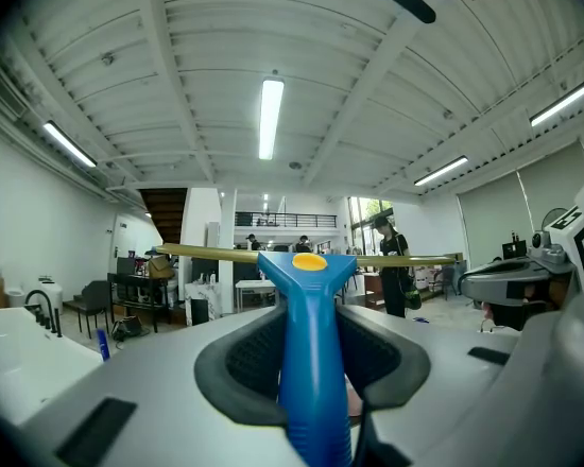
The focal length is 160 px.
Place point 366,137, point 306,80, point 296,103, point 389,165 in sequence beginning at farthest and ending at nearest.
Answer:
point 389,165 > point 366,137 > point 296,103 > point 306,80

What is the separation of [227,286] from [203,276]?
0.506 m

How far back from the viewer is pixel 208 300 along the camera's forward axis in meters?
2.421

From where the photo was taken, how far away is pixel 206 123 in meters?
1.979

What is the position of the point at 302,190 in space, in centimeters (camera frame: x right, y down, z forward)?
(23.3, -103.4, 377.4)

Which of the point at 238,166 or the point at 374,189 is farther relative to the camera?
the point at 374,189

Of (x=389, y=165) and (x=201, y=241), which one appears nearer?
(x=389, y=165)

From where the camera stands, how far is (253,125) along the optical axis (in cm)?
211.2

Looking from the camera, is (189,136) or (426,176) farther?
(426,176)

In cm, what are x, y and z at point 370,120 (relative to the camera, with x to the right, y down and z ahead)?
(111.1, -166.6, 188.5)

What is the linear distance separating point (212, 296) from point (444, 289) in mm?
5136

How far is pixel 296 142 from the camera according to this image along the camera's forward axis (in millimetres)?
2506

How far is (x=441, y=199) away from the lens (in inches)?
138.85

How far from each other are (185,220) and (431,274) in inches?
243.44

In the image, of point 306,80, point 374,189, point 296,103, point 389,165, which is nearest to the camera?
point 306,80

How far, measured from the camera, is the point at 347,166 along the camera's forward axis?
10.332 ft

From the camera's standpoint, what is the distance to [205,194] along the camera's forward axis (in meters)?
4.172

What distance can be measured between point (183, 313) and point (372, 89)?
4559 millimetres

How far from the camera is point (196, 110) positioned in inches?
67.84

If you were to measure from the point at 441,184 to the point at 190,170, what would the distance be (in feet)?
21.467

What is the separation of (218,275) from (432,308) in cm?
453.1

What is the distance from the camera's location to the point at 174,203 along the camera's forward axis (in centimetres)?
386.5

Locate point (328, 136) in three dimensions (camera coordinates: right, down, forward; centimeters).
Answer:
(53.9, -149.8, 219.4)
